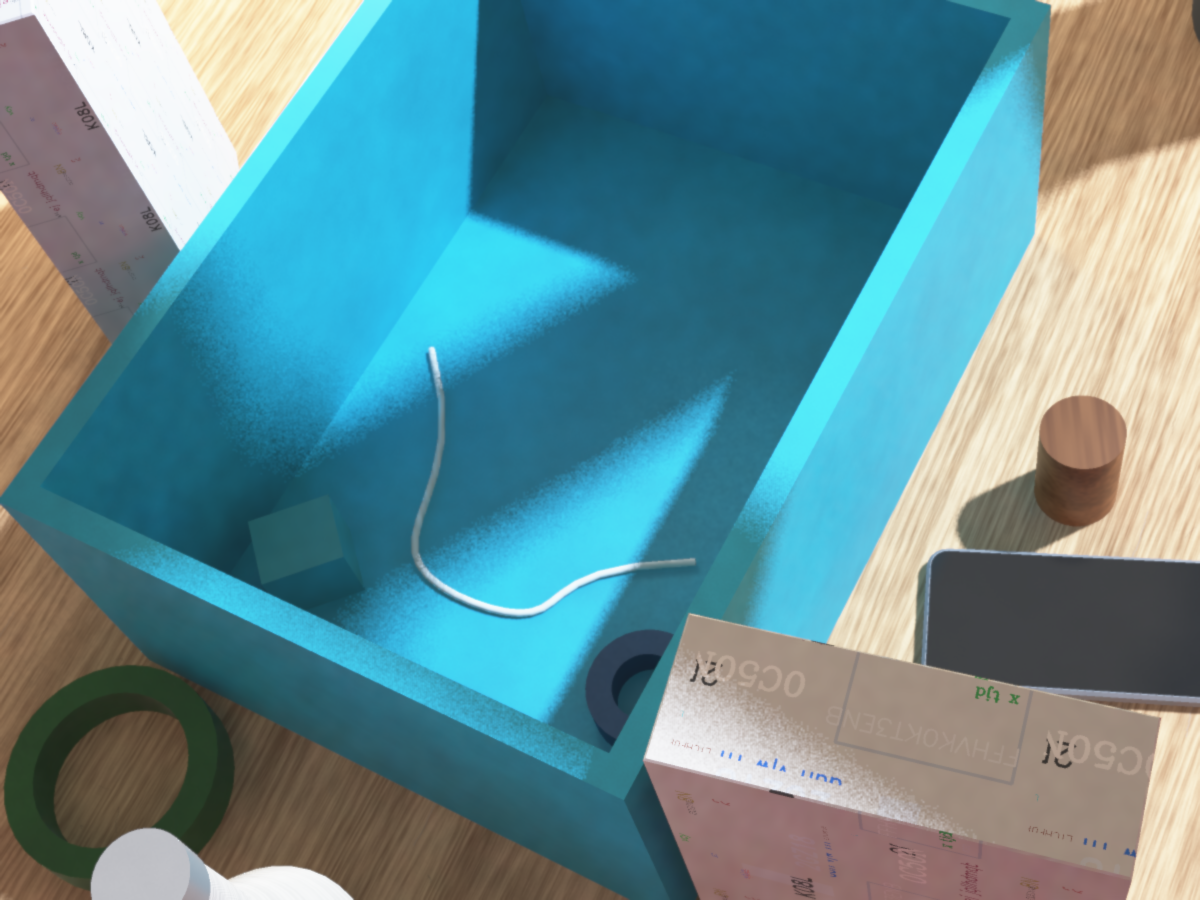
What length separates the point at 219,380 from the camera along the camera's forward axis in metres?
0.852

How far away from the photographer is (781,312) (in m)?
0.945

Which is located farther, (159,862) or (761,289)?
(761,289)

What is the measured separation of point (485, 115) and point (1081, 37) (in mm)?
330

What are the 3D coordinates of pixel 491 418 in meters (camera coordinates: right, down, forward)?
(-0.056, -0.016, 0.942)

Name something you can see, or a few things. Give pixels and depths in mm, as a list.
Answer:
- block (306,554): 876 mm

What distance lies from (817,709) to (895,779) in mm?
35

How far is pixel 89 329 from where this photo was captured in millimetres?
1017

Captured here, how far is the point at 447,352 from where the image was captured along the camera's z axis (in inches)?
38.05

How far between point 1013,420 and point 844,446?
17.4 centimetres

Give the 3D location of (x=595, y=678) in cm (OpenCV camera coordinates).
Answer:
(-0.2, 10.5, 84.1)

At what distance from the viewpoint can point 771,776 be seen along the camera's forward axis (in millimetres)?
602

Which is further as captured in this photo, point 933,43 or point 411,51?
point 411,51

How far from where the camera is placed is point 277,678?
78.4 cm

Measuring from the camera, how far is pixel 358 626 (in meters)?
0.895

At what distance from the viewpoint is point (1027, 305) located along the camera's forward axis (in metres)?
0.926

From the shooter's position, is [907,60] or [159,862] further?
[907,60]

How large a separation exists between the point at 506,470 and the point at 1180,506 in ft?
1.073
